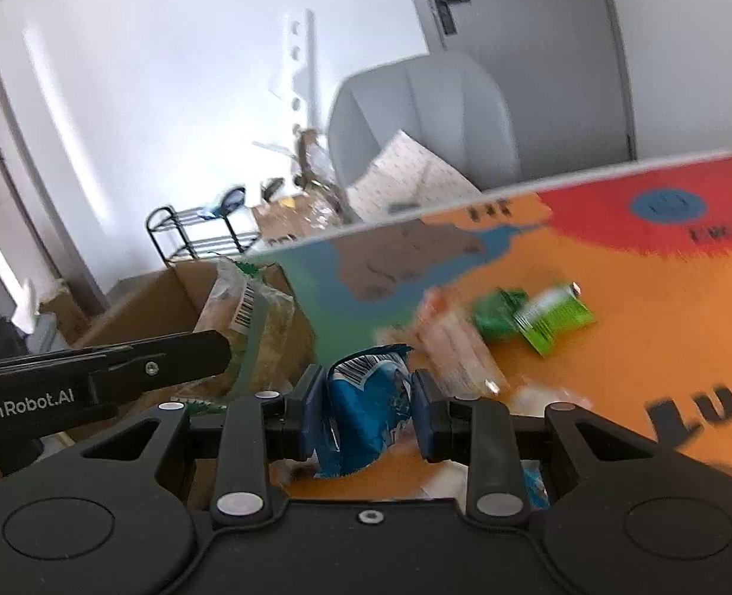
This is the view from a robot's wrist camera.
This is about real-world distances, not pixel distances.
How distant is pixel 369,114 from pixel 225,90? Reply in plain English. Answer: Around 120 cm.
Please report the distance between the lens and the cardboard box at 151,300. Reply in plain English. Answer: Looks like 40 cm.
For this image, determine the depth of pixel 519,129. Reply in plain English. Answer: 182 cm or so.
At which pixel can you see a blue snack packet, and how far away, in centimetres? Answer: 364,407, 13 cm
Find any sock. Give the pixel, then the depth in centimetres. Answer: I don't see any sock in this image.
